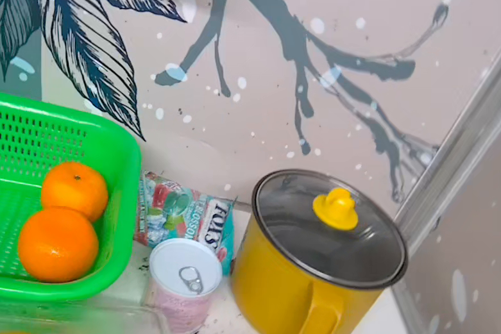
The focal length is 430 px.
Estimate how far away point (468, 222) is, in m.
0.580
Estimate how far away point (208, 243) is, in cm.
53.1
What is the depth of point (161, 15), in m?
0.525
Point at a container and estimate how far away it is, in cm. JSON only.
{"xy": [322, 254], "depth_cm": 41.0}
